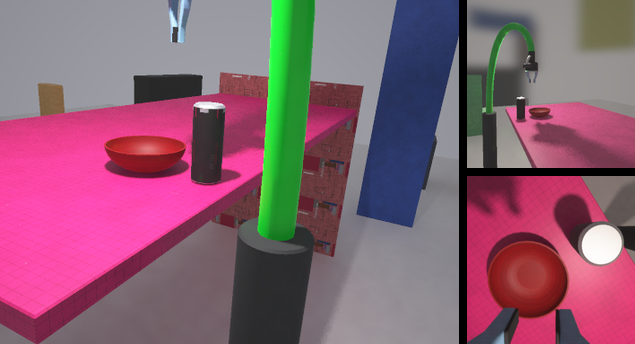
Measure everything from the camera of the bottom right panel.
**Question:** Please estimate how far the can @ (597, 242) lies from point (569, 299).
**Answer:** I get 191 mm.

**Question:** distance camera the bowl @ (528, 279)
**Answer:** 330 mm, roughly.

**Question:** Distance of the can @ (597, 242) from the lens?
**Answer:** Approximately 182 mm.

